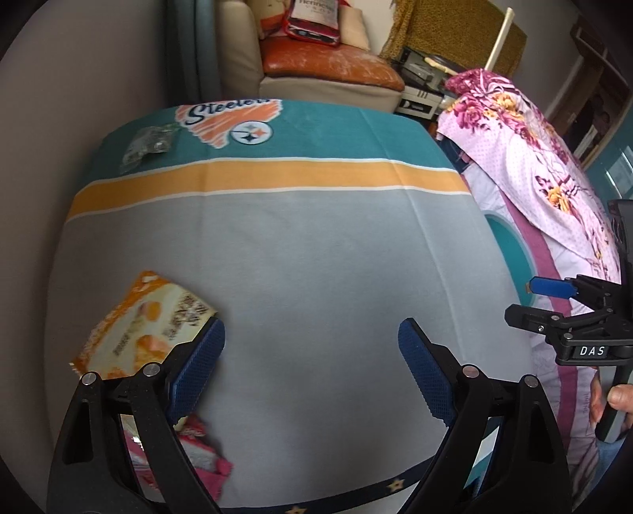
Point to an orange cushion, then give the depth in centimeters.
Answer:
[328, 67], 73.1 centimeters

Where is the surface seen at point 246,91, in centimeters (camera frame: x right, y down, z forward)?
(-24.0, -63.0, 74.7)

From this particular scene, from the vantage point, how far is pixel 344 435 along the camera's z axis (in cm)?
15.8

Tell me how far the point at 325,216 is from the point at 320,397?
6.90 inches

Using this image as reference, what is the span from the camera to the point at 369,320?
0.683 feet

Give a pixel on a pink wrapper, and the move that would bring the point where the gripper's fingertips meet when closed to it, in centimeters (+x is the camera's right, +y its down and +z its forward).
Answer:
(198, 451), offset (-8.7, 11.8, 0.0)

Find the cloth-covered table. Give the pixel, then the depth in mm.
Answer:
[316, 257], 228 mm

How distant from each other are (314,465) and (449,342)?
0.173 m

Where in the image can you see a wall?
(59, 158)

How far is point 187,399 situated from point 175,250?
0.172 m

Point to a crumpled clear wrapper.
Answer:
(148, 144)

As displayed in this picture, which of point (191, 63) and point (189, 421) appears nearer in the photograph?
point (189, 421)

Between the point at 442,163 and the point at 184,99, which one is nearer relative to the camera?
the point at 442,163

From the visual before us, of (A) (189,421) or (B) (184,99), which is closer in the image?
(A) (189,421)

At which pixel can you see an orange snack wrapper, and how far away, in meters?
(142, 324), 0.146 meters

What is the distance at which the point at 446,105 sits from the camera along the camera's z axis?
116.8 cm

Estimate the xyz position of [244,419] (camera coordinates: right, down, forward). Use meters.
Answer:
(-0.051, 0.125, 0.153)

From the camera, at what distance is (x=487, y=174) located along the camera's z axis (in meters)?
0.538

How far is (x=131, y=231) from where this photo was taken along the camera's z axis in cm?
20.5

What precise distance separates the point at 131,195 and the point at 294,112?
10.60 inches

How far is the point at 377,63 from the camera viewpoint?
82.1 cm

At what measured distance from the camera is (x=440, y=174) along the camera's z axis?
0.333 metres

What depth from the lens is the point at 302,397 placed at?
0.553 ft
